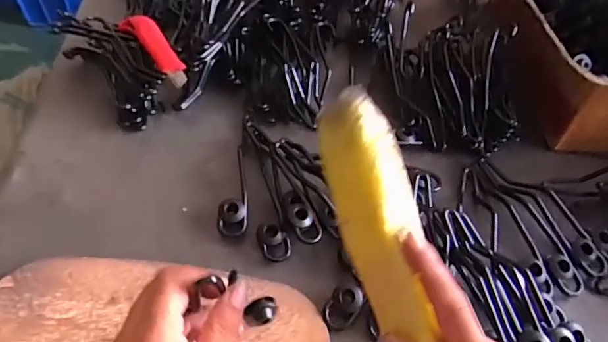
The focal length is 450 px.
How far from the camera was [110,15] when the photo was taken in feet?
2.724

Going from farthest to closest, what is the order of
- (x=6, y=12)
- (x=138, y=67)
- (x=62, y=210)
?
(x=6, y=12) > (x=138, y=67) > (x=62, y=210)

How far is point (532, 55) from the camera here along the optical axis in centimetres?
68.6

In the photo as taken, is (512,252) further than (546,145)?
No

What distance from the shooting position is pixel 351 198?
0.296 metres

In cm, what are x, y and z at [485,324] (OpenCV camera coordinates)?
(18.6, 15.7, 46.2)

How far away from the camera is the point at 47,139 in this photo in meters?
0.612

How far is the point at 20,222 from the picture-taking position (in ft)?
1.743

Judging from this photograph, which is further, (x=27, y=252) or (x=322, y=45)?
(x=322, y=45)

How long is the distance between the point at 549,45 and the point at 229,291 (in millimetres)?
597

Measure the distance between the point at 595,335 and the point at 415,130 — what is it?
13.21 inches

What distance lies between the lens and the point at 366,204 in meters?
0.290

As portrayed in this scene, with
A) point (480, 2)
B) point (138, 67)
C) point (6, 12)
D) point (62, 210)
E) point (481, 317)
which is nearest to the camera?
point (481, 317)

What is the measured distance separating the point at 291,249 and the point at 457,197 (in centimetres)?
24.2

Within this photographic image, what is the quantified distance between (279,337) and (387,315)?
0.211 m

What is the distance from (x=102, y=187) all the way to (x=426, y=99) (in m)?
0.472

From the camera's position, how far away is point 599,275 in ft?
1.783

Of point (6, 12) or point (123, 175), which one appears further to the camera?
point (6, 12)

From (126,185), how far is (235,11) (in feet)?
0.971

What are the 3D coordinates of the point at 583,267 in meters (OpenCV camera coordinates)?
(0.338, 0.116, 0.545)

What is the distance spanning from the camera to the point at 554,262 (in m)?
0.536

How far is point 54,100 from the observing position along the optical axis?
2.174 ft

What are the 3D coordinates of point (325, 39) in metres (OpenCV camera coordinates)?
(0.035, -0.216, 0.742)
